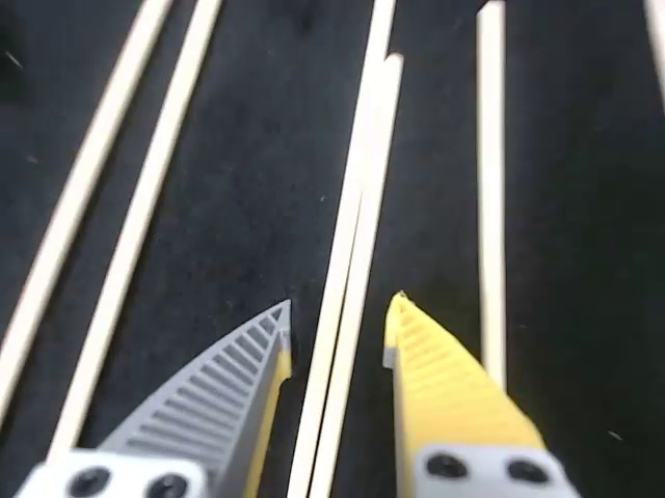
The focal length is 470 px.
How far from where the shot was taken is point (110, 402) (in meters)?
0.14

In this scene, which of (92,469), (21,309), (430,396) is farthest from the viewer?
(21,309)

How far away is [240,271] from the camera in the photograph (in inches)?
5.78

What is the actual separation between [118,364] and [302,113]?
96 millimetres

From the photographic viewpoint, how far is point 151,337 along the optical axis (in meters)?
0.14

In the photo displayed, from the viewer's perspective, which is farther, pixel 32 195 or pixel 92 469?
pixel 32 195

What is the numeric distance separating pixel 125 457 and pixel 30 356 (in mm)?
90

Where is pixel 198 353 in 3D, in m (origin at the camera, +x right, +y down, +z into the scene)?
(-0.038, 0.034, 0.145)

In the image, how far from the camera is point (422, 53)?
5.91 inches

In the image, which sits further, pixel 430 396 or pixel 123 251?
pixel 123 251

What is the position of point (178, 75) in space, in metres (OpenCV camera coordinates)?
(-0.045, -0.053, 0.148)

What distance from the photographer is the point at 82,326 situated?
0.14 meters

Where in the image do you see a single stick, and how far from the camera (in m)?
[488,187], 0.150 m

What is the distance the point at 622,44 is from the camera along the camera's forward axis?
15.2cm

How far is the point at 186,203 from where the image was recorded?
0.483ft

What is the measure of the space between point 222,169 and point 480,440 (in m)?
0.10

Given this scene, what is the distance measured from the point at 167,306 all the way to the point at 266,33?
91 mm

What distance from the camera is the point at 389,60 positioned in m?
0.15
